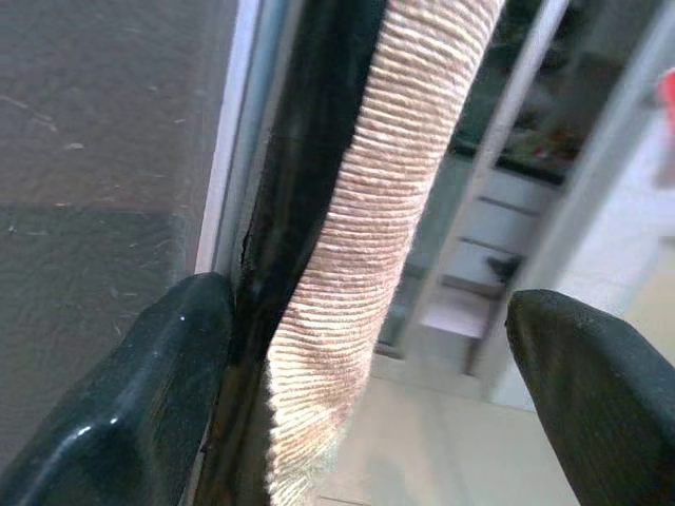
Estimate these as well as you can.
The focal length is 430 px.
Find the distance between point (214, 16) and the camera. Tell me briefly. -> The camera is 3.2 in from point (214, 16).
For this image, determine the depth of point (311, 219). Tell me briefly. -> Roughly 3.5 in from the viewpoint.
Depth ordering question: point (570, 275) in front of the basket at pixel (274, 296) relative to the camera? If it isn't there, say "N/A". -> N/A
At which pixel can you see the black edge strip, and how far away, in inches? If it isn't there, say "N/A". -> (301, 232), 3.5 in
